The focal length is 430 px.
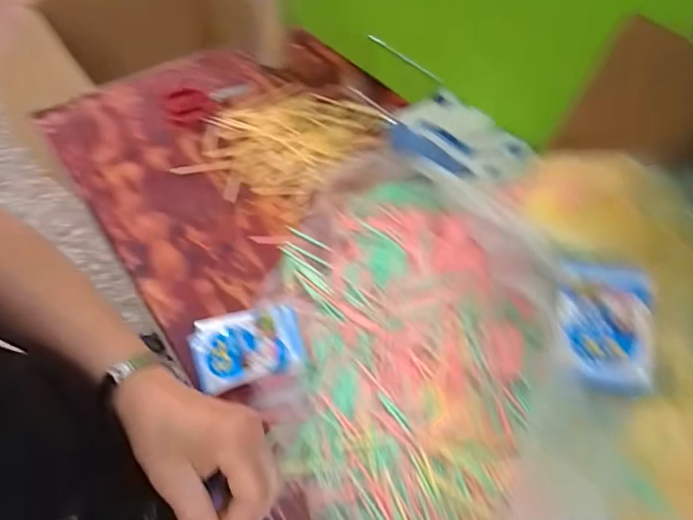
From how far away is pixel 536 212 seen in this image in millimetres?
474

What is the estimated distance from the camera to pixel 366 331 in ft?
1.601

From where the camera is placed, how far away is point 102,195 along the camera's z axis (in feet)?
1.998

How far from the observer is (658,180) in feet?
1.535

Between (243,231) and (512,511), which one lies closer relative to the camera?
(512,511)

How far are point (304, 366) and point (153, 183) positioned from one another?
0.352 meters

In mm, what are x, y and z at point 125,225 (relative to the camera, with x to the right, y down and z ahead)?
(-292, -45, 574)

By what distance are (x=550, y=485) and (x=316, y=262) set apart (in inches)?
13.17

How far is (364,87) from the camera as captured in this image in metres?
0.750

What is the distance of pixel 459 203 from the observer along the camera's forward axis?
1.645 ft

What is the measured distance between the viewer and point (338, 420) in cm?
43.0

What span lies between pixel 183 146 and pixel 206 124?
5.3 cm

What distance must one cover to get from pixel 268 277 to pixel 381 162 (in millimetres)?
205

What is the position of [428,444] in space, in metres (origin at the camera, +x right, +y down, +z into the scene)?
(0.079, 0.178, 0.418)

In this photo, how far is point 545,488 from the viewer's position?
377 millimetres

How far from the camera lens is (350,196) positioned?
0.600 meters

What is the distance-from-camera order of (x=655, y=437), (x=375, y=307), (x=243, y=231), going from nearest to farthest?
(x=655, y=437) < (x=375, y=307) < (x=243, y=231)

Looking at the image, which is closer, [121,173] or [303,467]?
[303,467]

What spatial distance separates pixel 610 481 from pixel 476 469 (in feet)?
0.353

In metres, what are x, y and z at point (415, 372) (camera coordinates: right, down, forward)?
(0.073, 0.119, 0.456)

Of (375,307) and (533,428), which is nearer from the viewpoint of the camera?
(533,428)

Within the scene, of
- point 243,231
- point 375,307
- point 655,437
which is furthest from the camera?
point 243,231

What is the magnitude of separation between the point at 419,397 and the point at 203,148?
18.40 inches
